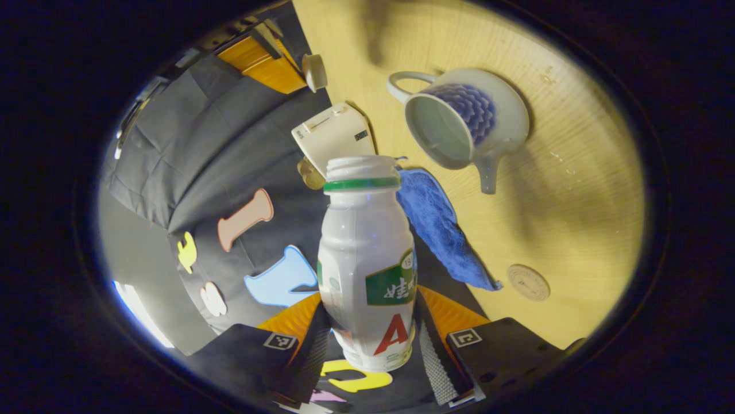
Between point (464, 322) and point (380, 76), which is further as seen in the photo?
point (380, 76)

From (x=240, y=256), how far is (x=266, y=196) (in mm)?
295

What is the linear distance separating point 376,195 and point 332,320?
9.3 cm

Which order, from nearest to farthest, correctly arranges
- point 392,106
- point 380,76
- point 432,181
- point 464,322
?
point 464,322 → point 380,76 → point 392,106 → point 432,181

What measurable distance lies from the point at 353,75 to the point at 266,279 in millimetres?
741

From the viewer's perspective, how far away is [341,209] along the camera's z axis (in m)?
0.09

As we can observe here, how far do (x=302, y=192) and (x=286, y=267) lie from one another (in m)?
0.29

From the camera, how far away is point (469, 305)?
1.504 feet

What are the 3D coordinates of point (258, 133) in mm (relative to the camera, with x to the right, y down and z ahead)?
(-523, -417, 683)

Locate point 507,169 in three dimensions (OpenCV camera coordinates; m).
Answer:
(0.158, -0.053, 0.160)

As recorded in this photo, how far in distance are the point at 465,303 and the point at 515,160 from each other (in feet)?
1.75

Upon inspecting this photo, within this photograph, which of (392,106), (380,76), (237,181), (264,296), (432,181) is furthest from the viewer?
(237,181)

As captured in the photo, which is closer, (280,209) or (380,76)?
(380,76)

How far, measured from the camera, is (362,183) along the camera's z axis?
0.08 meters

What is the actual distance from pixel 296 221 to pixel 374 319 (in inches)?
21.30

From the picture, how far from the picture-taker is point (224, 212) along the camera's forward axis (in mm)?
633

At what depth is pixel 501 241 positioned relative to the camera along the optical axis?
247mm

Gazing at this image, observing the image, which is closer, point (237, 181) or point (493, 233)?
point (493, 233)

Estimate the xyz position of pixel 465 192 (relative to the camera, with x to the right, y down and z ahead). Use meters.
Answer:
(0.162, -0.035, 0.274)

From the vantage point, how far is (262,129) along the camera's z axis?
0.68 meters

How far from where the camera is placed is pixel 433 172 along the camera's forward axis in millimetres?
327

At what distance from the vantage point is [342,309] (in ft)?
0.28

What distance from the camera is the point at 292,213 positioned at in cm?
57.6
